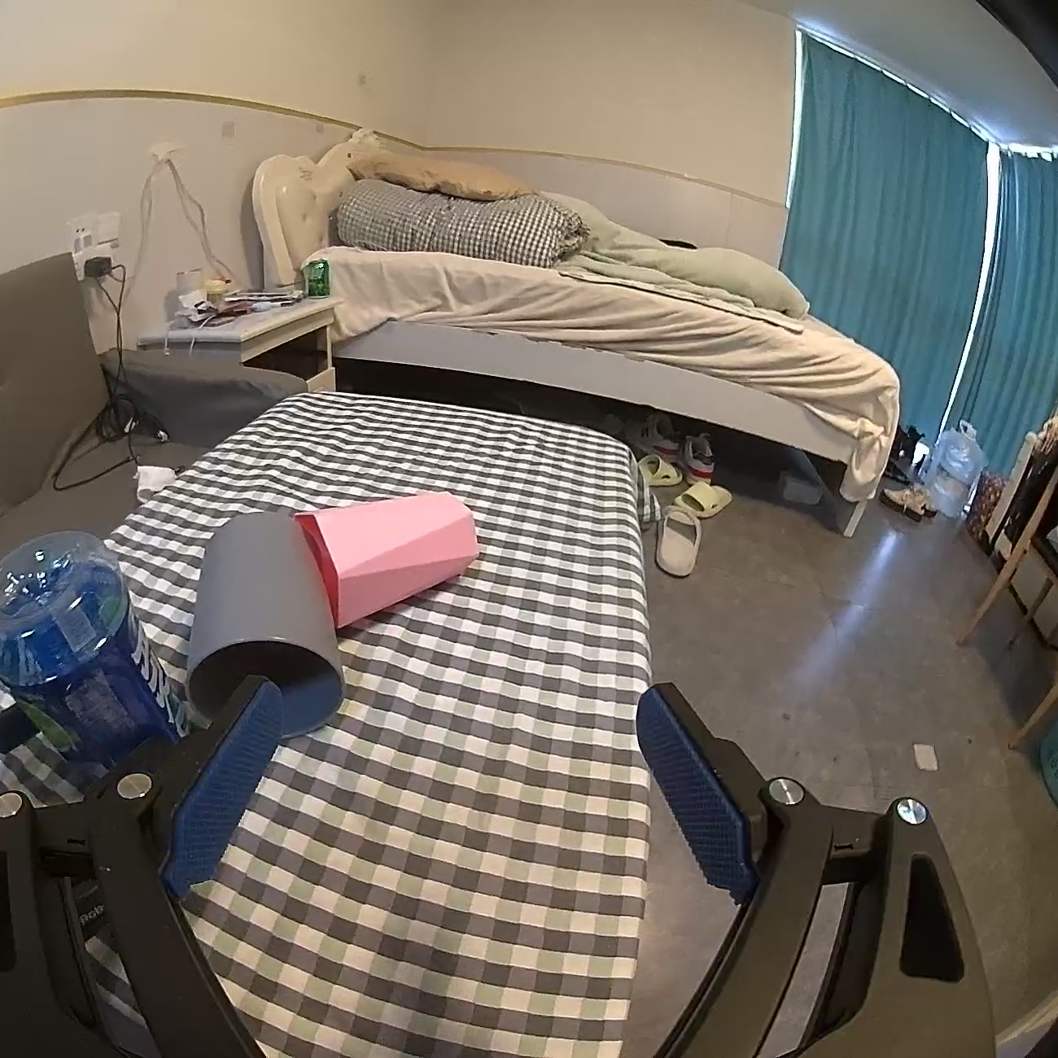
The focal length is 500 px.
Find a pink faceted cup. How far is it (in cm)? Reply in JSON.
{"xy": [397, 553], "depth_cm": 26.2}
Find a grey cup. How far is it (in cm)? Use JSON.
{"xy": [259, 618], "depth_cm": 18.7}
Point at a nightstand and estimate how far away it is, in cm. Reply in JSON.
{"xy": [251, 326], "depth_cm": 104.1}
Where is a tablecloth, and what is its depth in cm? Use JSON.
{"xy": [462, 854], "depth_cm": 17.8}
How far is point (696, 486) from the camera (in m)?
1.419
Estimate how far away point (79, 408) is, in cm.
80.7
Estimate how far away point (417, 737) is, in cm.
22.4
